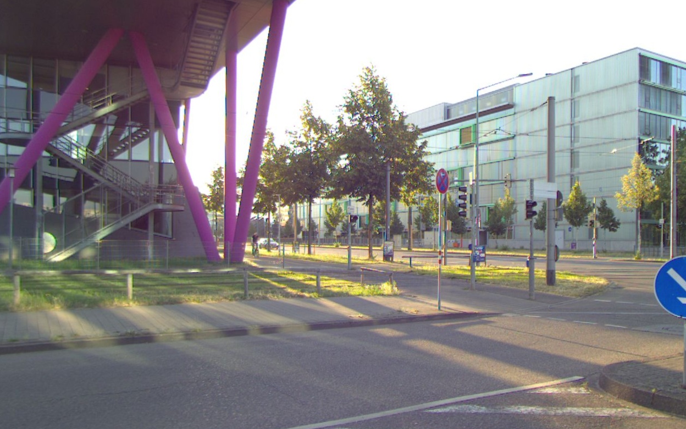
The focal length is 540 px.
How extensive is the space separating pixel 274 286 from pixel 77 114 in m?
18.3

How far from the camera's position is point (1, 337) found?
322 inches

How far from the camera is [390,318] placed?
11.2m

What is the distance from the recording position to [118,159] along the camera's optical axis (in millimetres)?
34578

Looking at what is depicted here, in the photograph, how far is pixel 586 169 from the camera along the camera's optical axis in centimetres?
7693

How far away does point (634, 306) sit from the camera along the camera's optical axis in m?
13.1

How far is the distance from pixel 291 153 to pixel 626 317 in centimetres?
3808

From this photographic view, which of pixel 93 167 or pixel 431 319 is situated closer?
pixel 431 319

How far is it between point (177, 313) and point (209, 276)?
360 inches

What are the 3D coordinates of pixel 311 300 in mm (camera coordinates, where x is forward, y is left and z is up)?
(12914, 726, -1980)

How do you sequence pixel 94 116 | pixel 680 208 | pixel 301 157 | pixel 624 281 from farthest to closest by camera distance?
1. pixel 680 208
2. pixel 301 157
3. pixel 94 116
4. pixel 624 281

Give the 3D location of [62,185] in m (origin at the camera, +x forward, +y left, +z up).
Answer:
(33.85, 16.94, 1.68)

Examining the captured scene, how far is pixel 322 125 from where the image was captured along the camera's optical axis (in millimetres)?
47913

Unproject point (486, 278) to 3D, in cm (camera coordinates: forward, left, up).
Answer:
(2030, -546, -233)

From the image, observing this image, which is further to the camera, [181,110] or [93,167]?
[181,110]

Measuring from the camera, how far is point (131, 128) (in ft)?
121

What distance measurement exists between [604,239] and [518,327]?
7229 centimetres

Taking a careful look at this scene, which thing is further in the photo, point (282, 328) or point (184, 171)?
point (184, 171)

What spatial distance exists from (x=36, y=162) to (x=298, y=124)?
23.8 meters

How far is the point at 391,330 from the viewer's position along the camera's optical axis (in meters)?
9.55

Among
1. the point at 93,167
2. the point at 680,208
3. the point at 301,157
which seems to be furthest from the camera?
the point at 680,208

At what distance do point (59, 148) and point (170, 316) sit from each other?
23.8 m

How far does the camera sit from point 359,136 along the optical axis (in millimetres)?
36331
